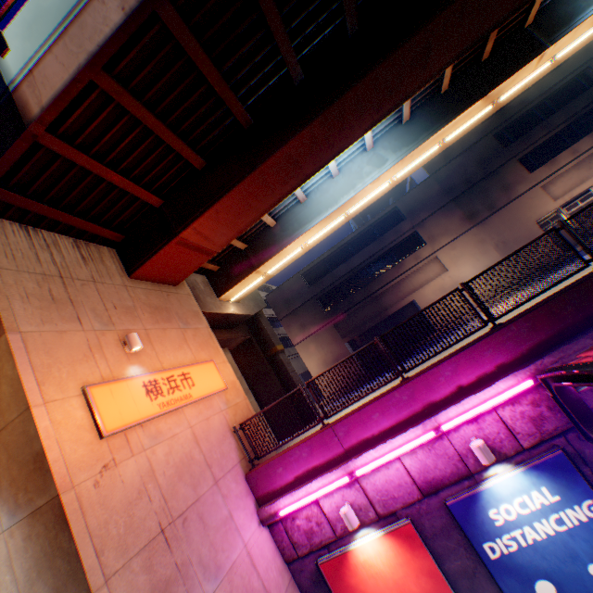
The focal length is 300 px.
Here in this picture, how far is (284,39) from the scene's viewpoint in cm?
688

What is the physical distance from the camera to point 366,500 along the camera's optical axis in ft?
23.7

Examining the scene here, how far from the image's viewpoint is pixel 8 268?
6172 mm

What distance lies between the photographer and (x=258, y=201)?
939cm

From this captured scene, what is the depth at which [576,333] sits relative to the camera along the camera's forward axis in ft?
20.6

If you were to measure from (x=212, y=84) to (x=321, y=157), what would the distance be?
3.62m

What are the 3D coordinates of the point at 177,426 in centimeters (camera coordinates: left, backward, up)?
(296, -738, -324)

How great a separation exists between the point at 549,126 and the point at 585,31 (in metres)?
16.9

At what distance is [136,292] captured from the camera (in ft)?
29.8

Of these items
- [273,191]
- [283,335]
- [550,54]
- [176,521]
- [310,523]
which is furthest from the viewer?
[283,335]

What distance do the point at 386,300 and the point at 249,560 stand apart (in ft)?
77.2

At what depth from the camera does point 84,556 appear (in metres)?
4.50

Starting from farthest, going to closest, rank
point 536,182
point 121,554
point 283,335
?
point 283,335 > point 536,182 > point 121,554

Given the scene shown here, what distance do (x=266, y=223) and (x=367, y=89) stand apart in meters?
7.26

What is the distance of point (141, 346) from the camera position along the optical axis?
750cm

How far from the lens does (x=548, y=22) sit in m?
11.1

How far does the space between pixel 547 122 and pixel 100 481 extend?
35.8 meters

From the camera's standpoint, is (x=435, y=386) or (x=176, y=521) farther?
(x=435, y=386)

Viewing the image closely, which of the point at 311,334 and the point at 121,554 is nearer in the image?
the point at 121,554

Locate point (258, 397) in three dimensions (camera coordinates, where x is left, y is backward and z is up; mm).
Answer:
(2280, -18016, -6108)

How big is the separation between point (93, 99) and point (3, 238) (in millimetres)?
3577

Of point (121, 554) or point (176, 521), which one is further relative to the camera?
point (176, 521)

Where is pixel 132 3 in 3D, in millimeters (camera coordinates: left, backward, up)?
(2898, -5254, 5196)
